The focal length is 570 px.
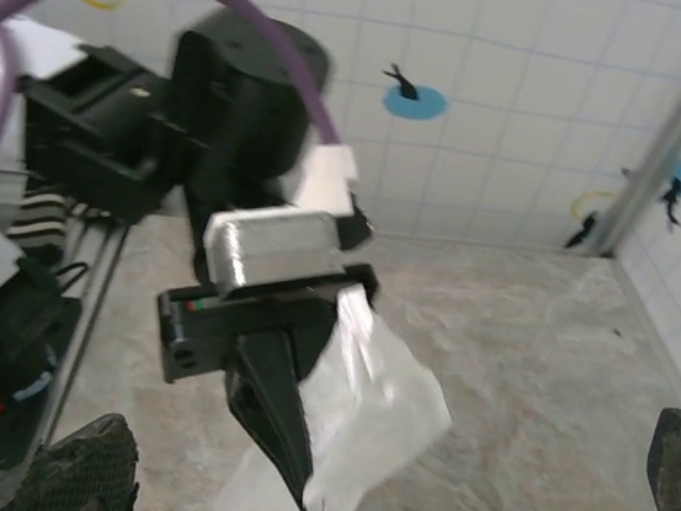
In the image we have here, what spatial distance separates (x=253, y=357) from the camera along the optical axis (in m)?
0.237

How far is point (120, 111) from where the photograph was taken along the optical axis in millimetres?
282

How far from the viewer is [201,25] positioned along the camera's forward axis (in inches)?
10.14

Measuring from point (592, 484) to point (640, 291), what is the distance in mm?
361

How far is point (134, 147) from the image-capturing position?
28.8cm

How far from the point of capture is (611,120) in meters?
0.761

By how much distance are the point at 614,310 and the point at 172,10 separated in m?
0.698

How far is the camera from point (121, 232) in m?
0.758

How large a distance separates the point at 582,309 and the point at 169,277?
1.829 ft

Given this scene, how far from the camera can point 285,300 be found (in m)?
0.251

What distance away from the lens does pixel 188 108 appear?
0.275 metres

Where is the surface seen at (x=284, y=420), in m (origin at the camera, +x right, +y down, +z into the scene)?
(-0.021, 0.064, 0.226)

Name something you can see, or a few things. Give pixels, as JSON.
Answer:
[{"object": "white strap", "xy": [376, 395]}]

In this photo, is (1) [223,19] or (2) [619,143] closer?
(1) [223,19]

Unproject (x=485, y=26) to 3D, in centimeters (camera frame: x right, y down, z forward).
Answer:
(17.5, -27.6, 66.5)

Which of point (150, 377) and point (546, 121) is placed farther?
point (546, 121)

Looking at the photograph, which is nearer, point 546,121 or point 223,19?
point 223,19

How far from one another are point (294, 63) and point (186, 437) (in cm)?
44.1
